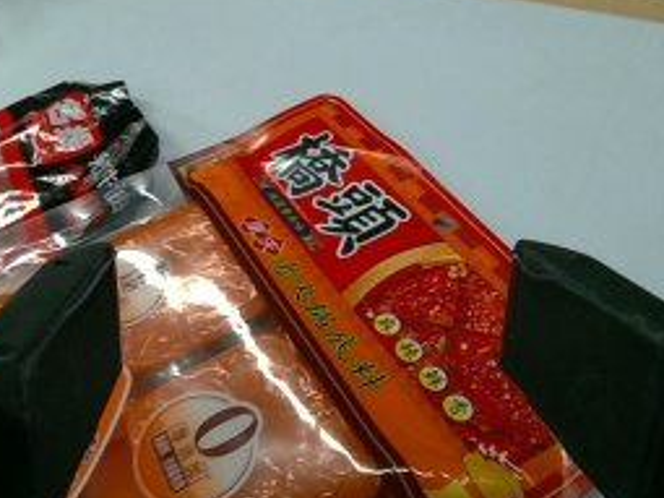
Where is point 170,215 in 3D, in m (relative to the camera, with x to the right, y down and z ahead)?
(-0.063, -0.013, 0.214)

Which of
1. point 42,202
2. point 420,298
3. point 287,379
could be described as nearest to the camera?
point 287,379

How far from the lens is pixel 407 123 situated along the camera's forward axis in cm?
27.5

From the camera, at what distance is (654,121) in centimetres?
26.7

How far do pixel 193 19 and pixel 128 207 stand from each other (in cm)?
18.3

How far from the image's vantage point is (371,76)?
30.1 centimetres

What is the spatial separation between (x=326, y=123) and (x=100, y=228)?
0.358 ft

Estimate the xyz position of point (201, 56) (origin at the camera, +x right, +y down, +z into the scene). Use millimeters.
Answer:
(-77, -114, 324)

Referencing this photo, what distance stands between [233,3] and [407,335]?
27.0 cm

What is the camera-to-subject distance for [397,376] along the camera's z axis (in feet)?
0.587

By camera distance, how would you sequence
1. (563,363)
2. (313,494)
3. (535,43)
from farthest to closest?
1. (535,43)
2. (313,494)
3. (563,363)

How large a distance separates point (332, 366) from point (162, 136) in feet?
0.538

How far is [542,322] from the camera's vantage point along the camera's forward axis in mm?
90

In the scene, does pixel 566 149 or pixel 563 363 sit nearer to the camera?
pixel 563 363

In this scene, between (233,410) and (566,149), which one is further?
(566,149)

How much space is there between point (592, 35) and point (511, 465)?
0.803 feet

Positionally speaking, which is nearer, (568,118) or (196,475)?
(196,475)

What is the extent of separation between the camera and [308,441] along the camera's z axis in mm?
158

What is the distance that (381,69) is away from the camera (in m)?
0.305

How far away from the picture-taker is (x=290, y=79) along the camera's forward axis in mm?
305

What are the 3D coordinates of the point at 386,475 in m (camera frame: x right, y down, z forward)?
(0.014, 0.060, 0.155)

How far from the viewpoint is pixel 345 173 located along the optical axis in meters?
0.236

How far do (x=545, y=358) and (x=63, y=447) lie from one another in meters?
0.070
